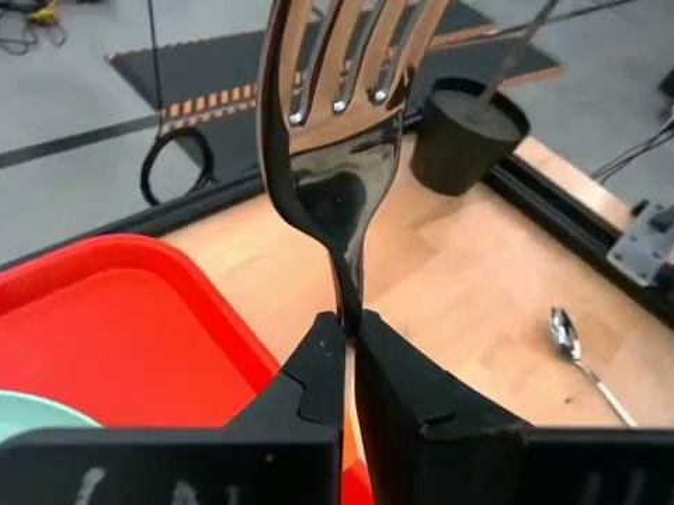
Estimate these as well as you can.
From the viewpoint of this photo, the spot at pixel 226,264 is 40.0 centimeters away.
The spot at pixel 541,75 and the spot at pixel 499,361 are 340.3 centimeters apart.
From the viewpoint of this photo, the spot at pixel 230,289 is 38.5 centimeters away.
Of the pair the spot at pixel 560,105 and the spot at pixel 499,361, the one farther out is the spot at pixel 560,105.
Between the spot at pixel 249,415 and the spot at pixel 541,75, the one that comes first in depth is the spot at pixel 249,415.
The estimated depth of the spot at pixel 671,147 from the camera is 317.9 centimeters.
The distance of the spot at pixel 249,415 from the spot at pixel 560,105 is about 344.8 centimeters.
